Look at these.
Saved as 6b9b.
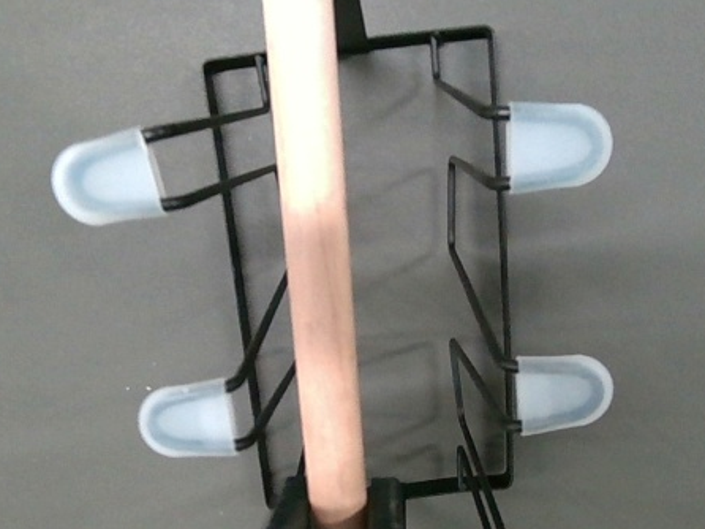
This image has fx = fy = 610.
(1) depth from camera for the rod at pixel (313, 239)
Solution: The depth is 127mm.
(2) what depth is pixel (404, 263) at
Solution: 300mm or so.
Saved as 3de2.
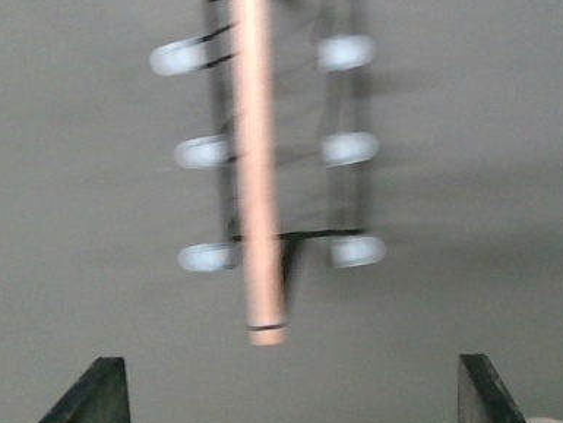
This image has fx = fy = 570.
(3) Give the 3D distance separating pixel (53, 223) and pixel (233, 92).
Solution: Around 222mm, point to point.
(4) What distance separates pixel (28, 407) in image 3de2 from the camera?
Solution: Depth: 643mm.
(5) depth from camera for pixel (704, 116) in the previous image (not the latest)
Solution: I'd estimate 281mm.
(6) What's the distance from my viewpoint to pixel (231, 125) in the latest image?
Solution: Depth: 526mm.
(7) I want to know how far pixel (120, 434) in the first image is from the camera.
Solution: Roughly 322mm from the viewpoint.
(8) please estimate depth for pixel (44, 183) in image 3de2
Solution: Close to 563mm.
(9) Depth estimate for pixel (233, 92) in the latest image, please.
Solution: Estimated at 516mm.
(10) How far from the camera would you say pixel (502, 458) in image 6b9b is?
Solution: I'd say 315mm.
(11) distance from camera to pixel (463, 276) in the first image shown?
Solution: Maybe 297mm.
